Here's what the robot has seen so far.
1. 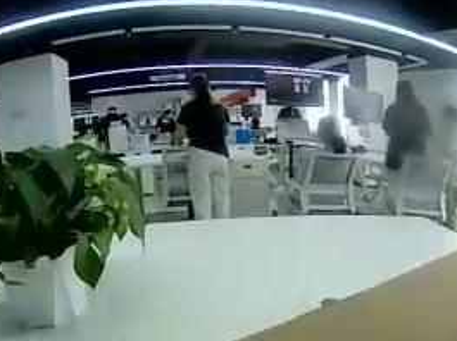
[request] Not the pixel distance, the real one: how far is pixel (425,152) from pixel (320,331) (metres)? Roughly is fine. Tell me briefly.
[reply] Roughly 3.13 metres in a straight line.
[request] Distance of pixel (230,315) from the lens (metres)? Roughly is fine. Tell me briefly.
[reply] About 0.53 metres from the camera.
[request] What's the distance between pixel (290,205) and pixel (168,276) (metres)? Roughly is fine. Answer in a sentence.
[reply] My estimate is 2.43 metres.
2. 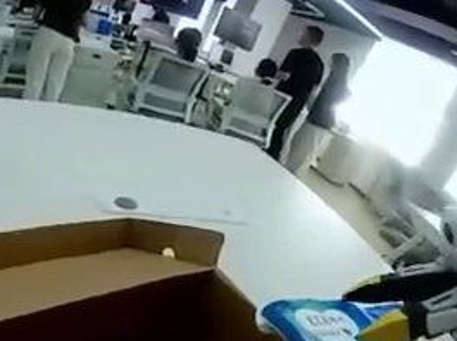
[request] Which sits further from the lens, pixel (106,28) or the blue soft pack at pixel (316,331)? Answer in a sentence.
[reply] It would be pixel (106,28).
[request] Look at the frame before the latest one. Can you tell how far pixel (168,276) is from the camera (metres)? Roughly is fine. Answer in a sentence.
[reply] It's roughly 0.68 metres from the lens.
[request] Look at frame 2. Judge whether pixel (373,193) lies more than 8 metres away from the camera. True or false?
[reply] False.
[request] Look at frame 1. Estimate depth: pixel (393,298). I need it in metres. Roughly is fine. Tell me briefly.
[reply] Depth: 0.12 metres.
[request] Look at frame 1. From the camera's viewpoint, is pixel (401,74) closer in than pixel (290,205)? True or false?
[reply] False.
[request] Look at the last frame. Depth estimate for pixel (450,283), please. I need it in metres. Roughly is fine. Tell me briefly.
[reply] Close to 0.32 metres.
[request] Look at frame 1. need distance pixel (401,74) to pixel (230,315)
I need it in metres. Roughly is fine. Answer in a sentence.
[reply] I'd say 5.89 metres.
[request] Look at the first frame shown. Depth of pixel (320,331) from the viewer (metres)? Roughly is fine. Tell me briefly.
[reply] Roughly 0.10 metres from the viewpoint.
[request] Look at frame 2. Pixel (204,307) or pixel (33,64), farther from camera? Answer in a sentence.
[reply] Pixel (33,64) is deeper.
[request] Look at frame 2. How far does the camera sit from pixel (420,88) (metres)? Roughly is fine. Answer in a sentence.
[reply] I'd say 4.31 metres.
